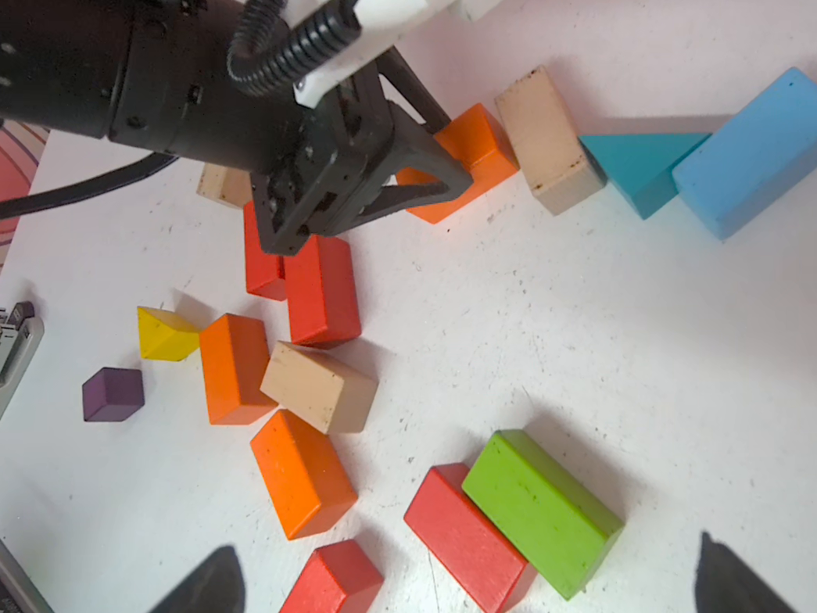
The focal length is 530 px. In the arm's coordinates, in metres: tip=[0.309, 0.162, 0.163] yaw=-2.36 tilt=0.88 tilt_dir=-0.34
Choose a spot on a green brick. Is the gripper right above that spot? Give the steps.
Green brick: pixel (558, 524)
Going straight down, the gripper lands at: (645, 506)
Offset right in the picture ≈ -0.030 m
Offset up in the picture ≈ -0.006 m
Picture right, in the arm's axes = (cos(yaw), sin(yaw)) = (cos(-2.36), sin(-2.36)) = (-0.710, -0.704)
Picture up, in the arm's axes = (-sin(yaw), cos(yaw)) = (0.704, -0.710)
Move = offset right * picture right + offset up * picture up = -0.030 * (-0.710, -0.704) + (-0.006) * (0.704, -0.710) = (0.017, 0.025) m
Goal = tip + move = (0.309, 0.162) + (0.017, 0.025) = (0.326, 0.187) m
Length of the move = sqrt(0.017^2 + 0.025^2) = 0.030 m
Lined up (within 0.02 m)? 0.030 >= 0.02, so no
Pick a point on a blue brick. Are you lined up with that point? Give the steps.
Blue brick: pixel (782, 136)
Going straight down, the gripper lands at: (645, 506)
Offset right in the picture ≈ 0.070 m
Offset up in the picture ≈ 0.128 m
Picture right, in the arm's axes = (cos(yaw), sin(yaw)) = (cos(-2.36), sin(-2.36)) = (-0.710, -0.704)
Picture up, in the arm's axes = (-sin(yaw), cos(yaw)) = (0.704, -0.710)
Move = offset right * picture right + offset up * picture up = 0.070 * (-0.710, -0.704) + 0.128 * (0.704, -0.710) = (0.040, -0.140) m
Goal = tip + move = (0.309, 0.162) + (0.040, -0.140) = (0.349, 0.022) m
Length of the move = sqrt(0.040^2 + (-0.140)^2) = 0.146 m
Lined up (within 0.02 m)? 0.146 >= 0.02, so no
